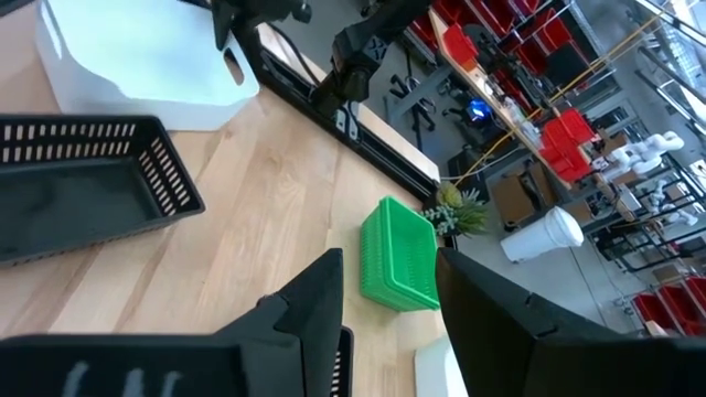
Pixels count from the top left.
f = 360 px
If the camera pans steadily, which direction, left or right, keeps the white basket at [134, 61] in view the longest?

left

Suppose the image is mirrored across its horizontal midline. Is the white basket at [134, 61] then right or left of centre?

left

